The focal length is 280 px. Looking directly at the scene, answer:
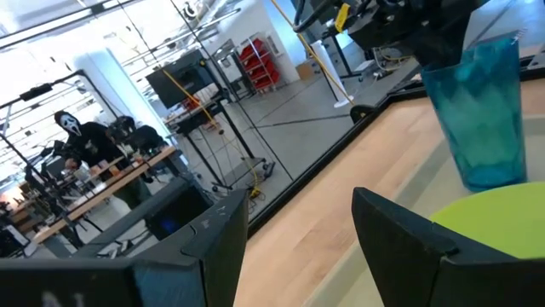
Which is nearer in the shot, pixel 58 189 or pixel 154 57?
pixel 58 189

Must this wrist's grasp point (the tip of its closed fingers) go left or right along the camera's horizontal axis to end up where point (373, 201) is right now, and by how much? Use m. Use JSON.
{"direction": "right", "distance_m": 0.022}

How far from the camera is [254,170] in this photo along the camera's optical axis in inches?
127.27

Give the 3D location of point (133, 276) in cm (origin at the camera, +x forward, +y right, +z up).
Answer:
(3.7, -1.9, -1.6)

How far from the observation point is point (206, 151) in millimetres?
3379

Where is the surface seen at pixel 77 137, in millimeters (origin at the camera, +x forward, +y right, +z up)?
(2740, -1975, 187)

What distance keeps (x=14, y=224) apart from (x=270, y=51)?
473.3cm

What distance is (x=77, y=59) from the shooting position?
3438mm

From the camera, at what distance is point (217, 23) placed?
514.3 cm

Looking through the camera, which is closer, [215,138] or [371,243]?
[371,243]

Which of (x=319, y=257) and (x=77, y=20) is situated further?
(x=77, y=20)

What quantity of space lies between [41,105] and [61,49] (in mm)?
761

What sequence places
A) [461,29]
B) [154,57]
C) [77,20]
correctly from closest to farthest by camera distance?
1. [461,29]
2. [77,20]
3. [154,57]

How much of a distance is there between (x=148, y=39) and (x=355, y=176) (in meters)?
4.283

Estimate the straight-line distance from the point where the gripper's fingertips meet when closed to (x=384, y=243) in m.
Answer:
0.037

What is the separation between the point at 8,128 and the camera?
120.07 inches

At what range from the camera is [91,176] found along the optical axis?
8.605 ft

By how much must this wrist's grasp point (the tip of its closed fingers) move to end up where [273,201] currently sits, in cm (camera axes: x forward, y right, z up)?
(45.2, -1.2, -7.3)

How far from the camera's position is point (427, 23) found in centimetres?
27.1

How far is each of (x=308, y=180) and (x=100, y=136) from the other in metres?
2.885

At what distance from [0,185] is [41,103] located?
977 millimetres

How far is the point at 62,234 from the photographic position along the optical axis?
87.39 inches

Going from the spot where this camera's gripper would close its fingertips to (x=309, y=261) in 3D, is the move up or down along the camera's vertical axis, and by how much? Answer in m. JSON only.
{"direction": "down", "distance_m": 0.128}

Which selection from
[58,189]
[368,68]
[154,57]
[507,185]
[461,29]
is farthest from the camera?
[368,68]

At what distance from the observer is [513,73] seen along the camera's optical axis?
0.262m

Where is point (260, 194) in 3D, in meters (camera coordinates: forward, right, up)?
(2.821, -0.150, -0.392)

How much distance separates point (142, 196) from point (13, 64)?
7.014 feet
